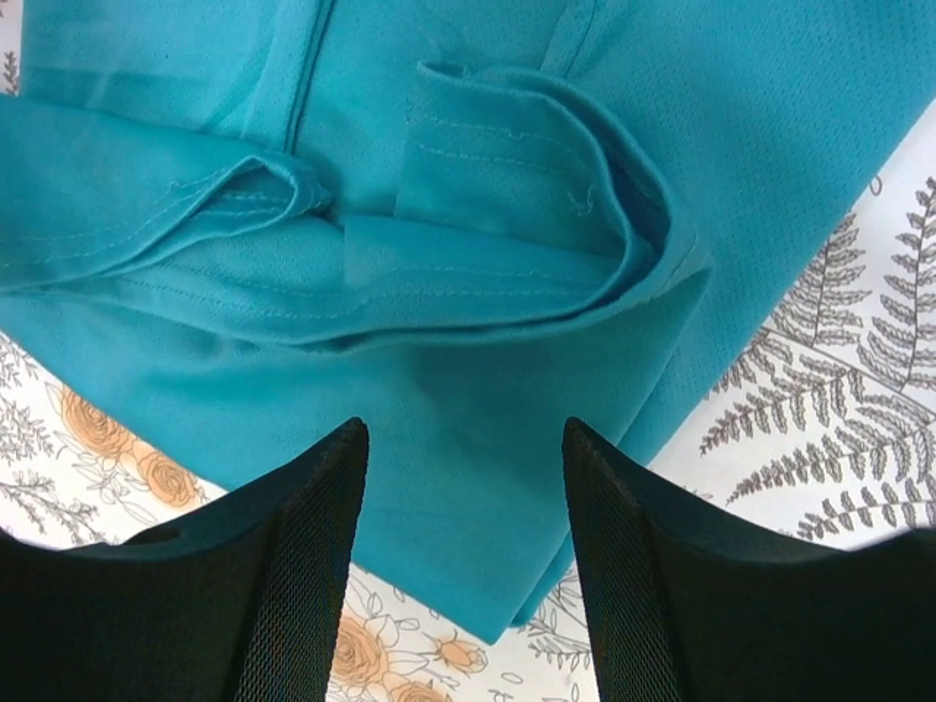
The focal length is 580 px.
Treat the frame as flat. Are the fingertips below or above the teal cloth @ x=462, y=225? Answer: Below
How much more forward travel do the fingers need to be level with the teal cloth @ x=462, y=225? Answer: 0.045 m
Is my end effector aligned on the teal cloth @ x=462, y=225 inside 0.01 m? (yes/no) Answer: No
